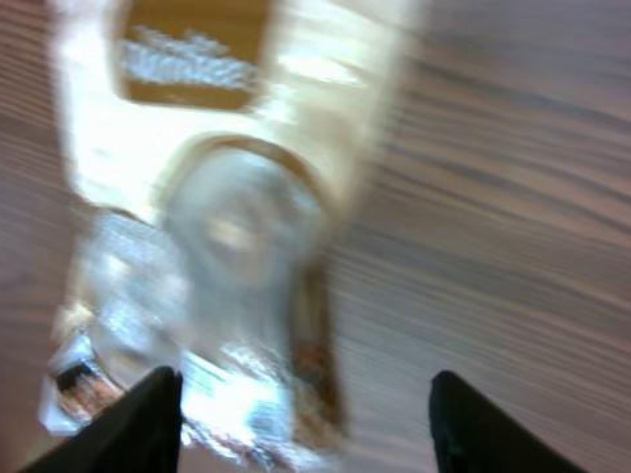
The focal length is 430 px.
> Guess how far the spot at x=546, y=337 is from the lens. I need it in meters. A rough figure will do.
0.17 m, roughly.
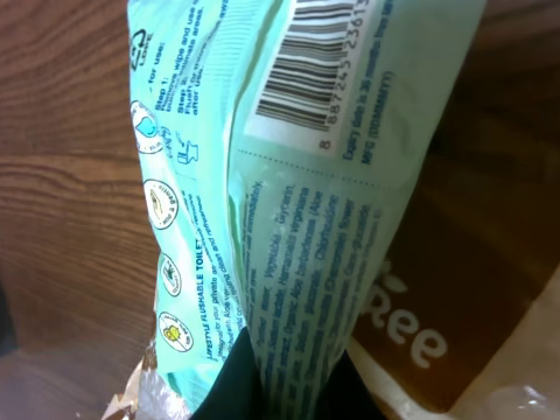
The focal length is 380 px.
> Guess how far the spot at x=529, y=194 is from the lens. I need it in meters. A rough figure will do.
0.08 m, roughly.
